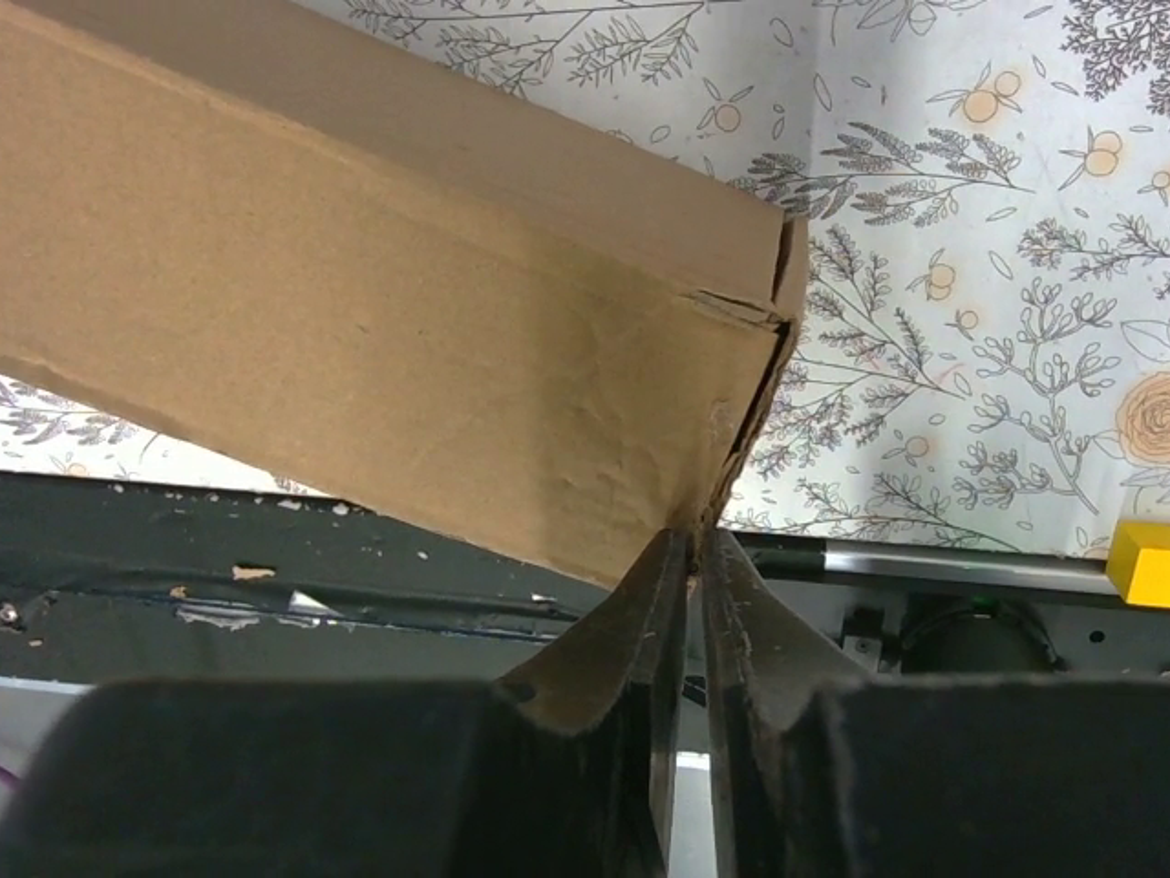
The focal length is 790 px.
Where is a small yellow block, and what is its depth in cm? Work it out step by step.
Position in the image: (1154, 567)
Opposite edges: (1152, 605), (1159, 523)
Size in pixels = √((1159 - 1152)² + (605 - 523)²) = 82 px
Actual size ≈ 3.3 cm
Distance from the camera = focal length × actual size / size in pixels = 790 × 3.3 / 82 = 31.8 cm
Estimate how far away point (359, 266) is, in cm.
13.1
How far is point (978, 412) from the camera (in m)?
0.317
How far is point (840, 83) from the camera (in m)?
0.279
